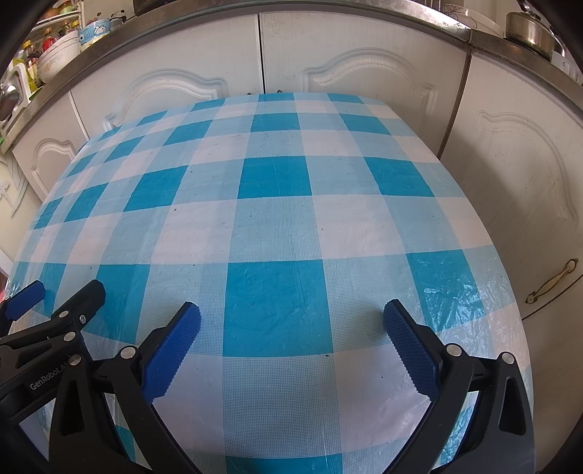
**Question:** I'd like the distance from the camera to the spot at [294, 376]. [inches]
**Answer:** 3.7

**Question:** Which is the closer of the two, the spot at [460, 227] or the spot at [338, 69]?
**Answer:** spot at [460, 227]

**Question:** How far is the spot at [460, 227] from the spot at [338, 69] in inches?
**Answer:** 12.9

